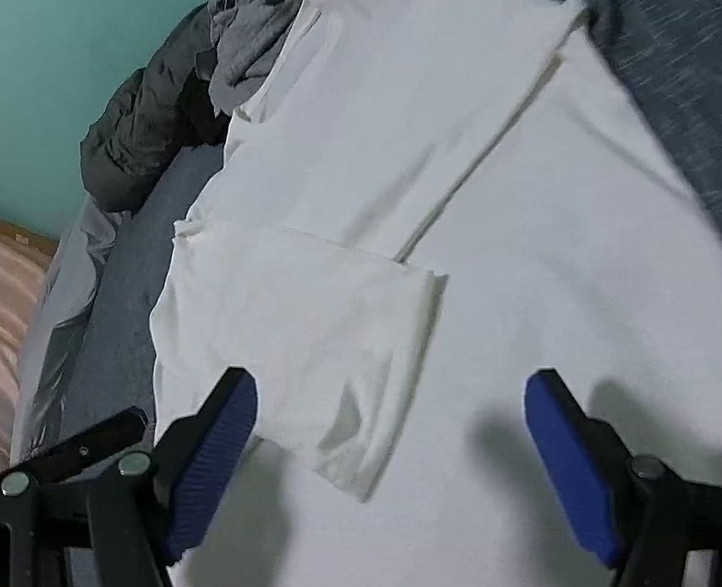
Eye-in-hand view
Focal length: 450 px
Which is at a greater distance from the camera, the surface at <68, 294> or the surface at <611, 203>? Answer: surface at <68, 294>
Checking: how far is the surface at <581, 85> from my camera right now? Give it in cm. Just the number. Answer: 17.1
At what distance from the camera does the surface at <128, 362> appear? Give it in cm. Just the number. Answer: 62.3
